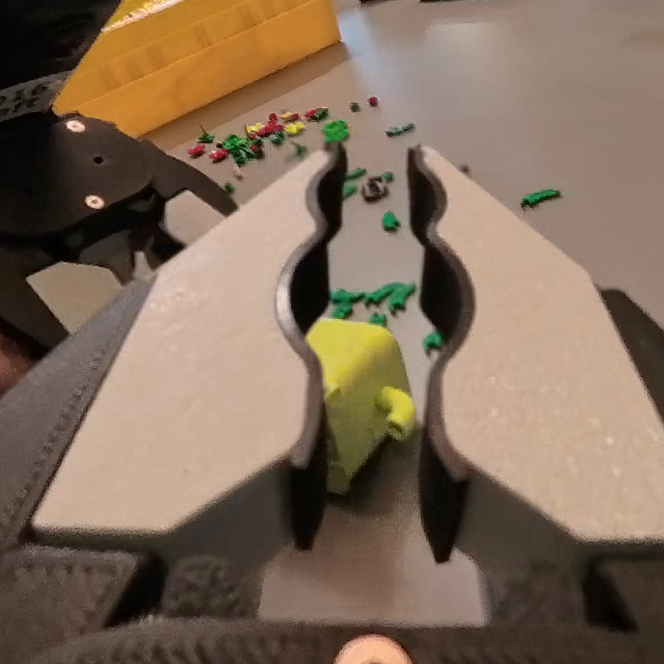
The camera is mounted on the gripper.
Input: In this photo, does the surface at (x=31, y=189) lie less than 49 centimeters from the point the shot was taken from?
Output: Yes
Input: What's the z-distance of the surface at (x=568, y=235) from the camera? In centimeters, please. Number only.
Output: 28.5
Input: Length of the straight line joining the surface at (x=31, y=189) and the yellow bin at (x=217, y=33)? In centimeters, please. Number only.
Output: 43.0
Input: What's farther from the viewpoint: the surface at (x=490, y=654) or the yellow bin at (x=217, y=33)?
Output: yellow bin at (x=217, y=33)
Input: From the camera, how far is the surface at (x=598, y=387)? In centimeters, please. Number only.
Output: 7.9
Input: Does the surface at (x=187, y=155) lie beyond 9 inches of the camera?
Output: Yes
